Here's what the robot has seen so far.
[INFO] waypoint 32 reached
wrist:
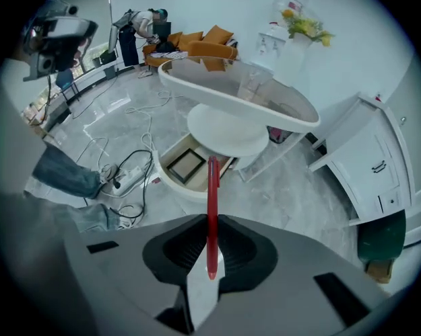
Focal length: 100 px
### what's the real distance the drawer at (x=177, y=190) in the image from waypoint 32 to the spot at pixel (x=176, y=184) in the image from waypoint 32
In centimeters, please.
Approximately 2.0 centimeters.

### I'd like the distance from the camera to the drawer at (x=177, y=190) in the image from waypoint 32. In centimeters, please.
Approximately 33.1 centimeters.

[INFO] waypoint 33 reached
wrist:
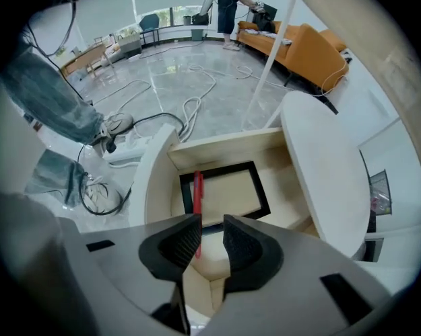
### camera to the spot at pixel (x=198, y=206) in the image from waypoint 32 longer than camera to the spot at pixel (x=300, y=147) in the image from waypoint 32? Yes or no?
No.

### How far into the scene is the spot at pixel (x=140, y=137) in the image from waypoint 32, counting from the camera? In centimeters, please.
Approximately 61.4 centimeters.

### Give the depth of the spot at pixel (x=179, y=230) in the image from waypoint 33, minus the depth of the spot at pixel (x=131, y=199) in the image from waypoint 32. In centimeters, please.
-36.9 centimeters.

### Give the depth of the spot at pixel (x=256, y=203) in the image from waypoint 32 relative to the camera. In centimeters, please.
Approximately 51.6 centimeters.

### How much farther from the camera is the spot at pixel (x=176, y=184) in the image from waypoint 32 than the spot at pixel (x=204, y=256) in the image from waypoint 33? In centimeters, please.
18.3 centimeters.

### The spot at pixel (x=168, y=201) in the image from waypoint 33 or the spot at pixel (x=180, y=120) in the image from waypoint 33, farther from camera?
The spot at pixel (x=180, y=120) in the image from waypoint 33.

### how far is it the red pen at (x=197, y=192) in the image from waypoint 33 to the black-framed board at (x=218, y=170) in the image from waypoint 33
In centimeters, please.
Approximately 5.5 centimeters.

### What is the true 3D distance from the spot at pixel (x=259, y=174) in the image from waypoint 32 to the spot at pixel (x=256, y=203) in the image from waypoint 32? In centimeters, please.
Approximately 18.3 centimeters.

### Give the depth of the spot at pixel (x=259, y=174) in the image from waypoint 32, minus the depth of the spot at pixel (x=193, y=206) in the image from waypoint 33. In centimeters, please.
43.3 centimeters.

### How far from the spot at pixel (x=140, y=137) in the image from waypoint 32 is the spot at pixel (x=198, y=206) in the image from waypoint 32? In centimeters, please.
Approximately 60.2 centimeters.

